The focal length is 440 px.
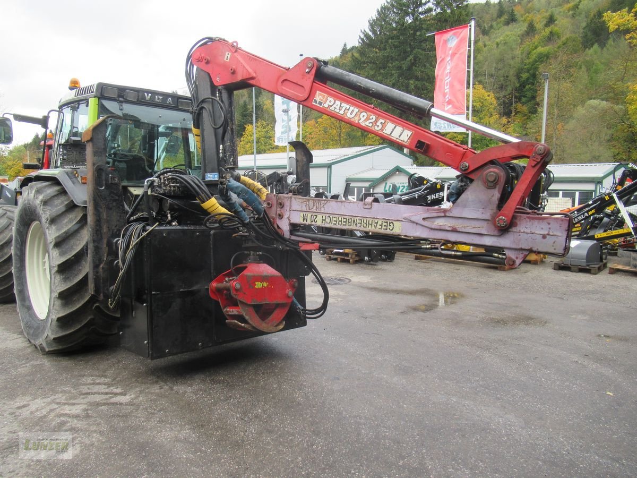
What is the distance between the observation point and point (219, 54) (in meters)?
4.02

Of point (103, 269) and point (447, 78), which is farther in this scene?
point (447, 78)

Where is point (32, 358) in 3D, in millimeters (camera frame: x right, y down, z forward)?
(-2770, 1153, 4230)

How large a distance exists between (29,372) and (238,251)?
2.14 metres

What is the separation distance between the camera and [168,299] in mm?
3578

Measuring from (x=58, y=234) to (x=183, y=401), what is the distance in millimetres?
1882

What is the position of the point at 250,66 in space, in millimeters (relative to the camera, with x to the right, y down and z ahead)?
(-602, -1526, 3861)

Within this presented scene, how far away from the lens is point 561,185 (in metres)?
20.2

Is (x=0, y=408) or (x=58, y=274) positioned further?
(x=58, y=274)

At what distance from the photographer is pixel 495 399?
12.0 feet

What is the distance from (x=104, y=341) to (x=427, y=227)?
3.38 meters

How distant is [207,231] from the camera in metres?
3.78

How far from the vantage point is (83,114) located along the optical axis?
182 inches

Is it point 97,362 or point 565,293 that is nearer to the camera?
point 97,362

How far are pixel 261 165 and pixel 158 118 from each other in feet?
80.2

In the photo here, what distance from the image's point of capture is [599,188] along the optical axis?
19.0m

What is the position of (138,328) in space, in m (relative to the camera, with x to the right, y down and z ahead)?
(-1.50, 0.74, 3.63)

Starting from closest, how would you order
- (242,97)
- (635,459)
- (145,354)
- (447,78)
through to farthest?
1. (635,459)
2. (145,354)
3. (447,78)
4. (242,97)

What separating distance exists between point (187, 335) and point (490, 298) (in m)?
5.52

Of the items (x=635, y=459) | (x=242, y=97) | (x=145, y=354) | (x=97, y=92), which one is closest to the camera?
(x=635, y=459)

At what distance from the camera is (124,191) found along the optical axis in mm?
4348

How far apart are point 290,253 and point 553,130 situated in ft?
116

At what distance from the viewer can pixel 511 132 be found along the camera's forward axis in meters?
40.4
